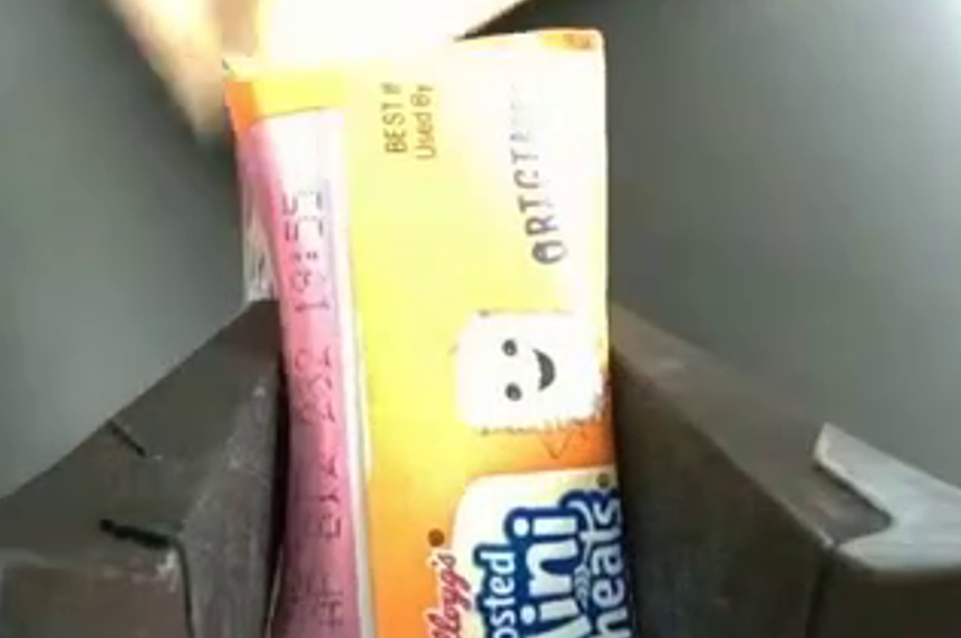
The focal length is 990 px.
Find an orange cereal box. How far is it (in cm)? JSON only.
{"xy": [418, 159], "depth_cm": 8.7}
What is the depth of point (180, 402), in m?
0.079
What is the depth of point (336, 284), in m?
0.087
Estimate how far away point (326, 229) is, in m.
0.088
